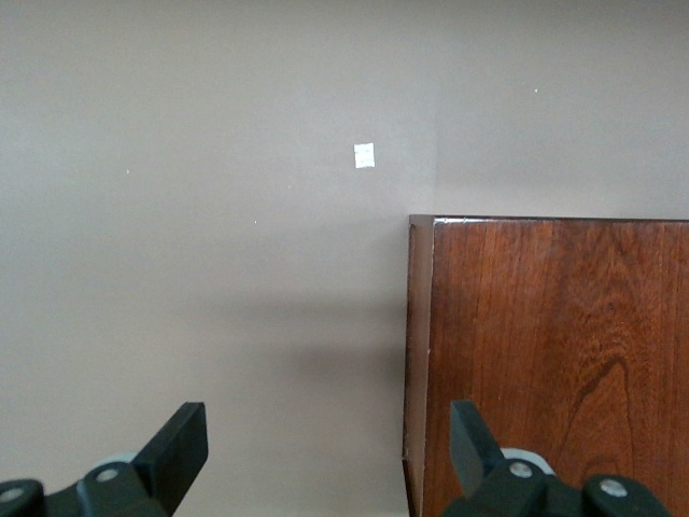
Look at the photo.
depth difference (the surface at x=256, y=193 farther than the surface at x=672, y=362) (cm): 20
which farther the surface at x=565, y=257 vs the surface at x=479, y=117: surface at x=479, y=117
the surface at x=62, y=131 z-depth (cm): 55
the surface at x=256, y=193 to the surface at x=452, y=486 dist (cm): 40
